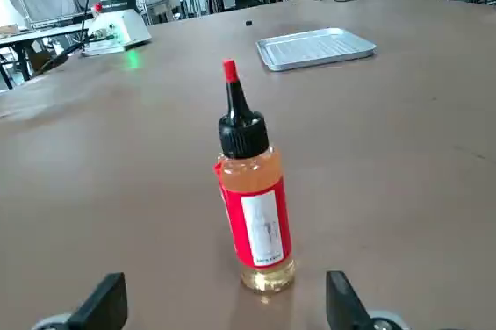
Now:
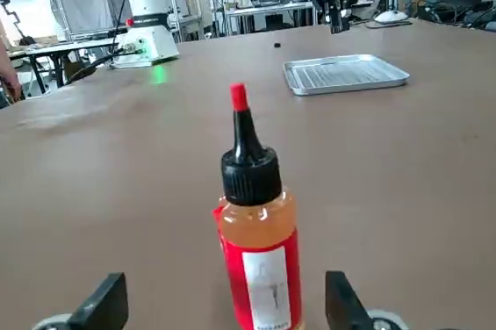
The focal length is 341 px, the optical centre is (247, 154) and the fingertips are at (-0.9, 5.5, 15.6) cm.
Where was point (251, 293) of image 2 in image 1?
[250, 231]
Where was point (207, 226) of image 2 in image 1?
[200, 194]
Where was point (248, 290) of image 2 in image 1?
[247, 228]
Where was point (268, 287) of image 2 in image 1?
[263, 225]
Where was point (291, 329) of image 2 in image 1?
[284, 260]
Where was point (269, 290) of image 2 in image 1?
[264, 228]
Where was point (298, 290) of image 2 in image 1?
[287, 227]
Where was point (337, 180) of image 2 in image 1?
[314, 144]
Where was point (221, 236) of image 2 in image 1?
[222, 186]
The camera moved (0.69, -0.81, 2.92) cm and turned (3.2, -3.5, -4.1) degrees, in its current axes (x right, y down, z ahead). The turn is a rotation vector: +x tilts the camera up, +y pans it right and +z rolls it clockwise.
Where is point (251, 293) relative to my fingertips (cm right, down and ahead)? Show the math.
Match in image 1: (250, 231)
Lens distortion: small
With the camera's turn undone = (250, 231) rotated by (-3.2, 3.5, 4.1) degrees = (265, 252)
Shift in y = 252 - 293 = -41 px
Pixels from centre = 252 - 154 = 98 px
Depth = (focal length * move down - pixels from centre * move ahead) / shift = (341 * (-0.81) - 98 * 2.92) / (-41) = (-276.21 - 286.16) / (-41) = -562.37 / (-41) = 13.7 cm
Right of the camera = (x - centre x) * depth / focal length = (251 - 247) * 13.7 / 341 = 0.2 cm
Down from the camera = (y - centre y) * depth / focal length = (293 - 154) * 13.7 / 341 = 5.6 cm
Offset = (right, down, depth) - fingertips = (0.2, 5.6, 13.7) - (-0.9, 5.5, 15.6) = (1.1, 0.1, -1.9) cm
Would closing now pinch that exact spot? yes
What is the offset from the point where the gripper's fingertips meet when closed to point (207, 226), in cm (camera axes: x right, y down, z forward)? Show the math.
Match in image 1: (200, 194)
Lens distortion: small
With the camera's turn undone = (200, 194) rotated by (-3.2, 3.5, 4.1) degrees = (217, 210)
Shift in y = 210 - 226 = -16 px
Pixels from centre = 210 - 154 = 56 px
Depth = (focal length * move down - pixels from centre * move ahead) / shift = (341 * (-0.81) - 56 * 2.92) / (-16) = (-276.21 - 163.52) / (-16) = -439.73 / (-16) = 27.5 cm
Right of the camera = (x - centre x) * depth / focal length = (207 - 247) * 27.5 / 341 = -3.2 cm
Down from the camera = (y - centre y) * depth / focal length = (226 - 154) * 27.5 / 341 = 5.8 cm
Offset = (right, down, depth) - fingertips = (-3.2, 5.8, 27.5) - (-0.9, 5.5, 15.6) = (-2.3, 0.3, 11.9) cm
Would closing now pinch that exact spot? no
